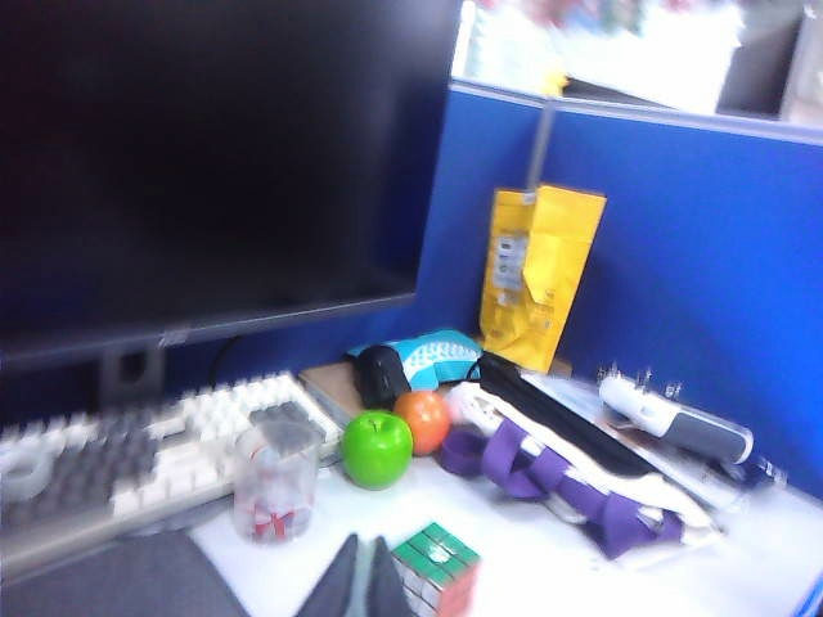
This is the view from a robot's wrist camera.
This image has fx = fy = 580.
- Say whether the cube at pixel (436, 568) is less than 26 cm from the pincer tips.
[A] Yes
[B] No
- [B]
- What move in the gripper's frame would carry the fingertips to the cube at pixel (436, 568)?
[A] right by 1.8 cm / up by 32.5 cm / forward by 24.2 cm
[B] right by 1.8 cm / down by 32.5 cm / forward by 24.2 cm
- [B]
